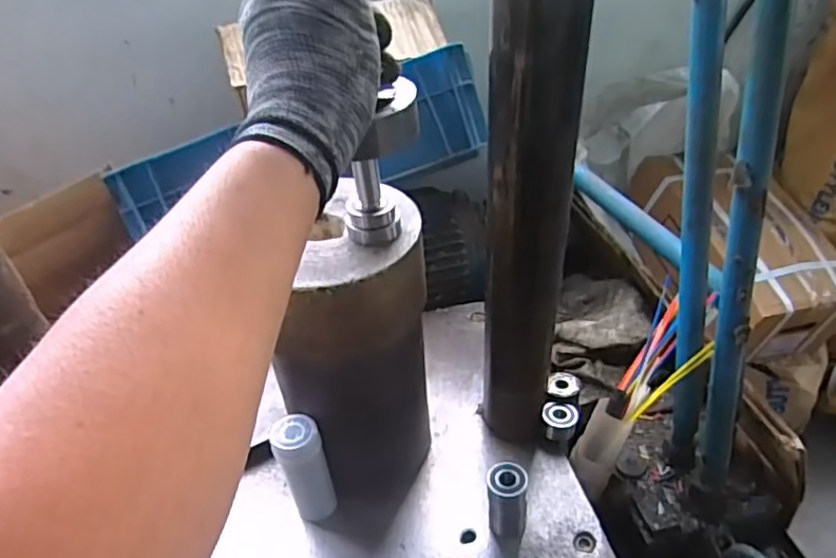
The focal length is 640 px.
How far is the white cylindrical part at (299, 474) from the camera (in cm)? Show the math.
Edge pixels: (286, 415), (323, 521)
True span ≈ 9.7 cm
Apparent span = √((323 − 286)² + (521 − 415)²) = 112 px
Depth = focal length × true span ÷ apparent span = 640 × 9.7 ÷ 112 = 55.4 cm
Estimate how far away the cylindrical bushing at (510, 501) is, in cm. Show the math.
Edge pixels: (507, 461), (507, 541)
True span ≈ 7.0 cm
Apparent span = 541 − 461 = 80 px
Depth = focal length × true span ÷ apparent span = 640 × 7.0 ÷ 80 = 56.0 cm
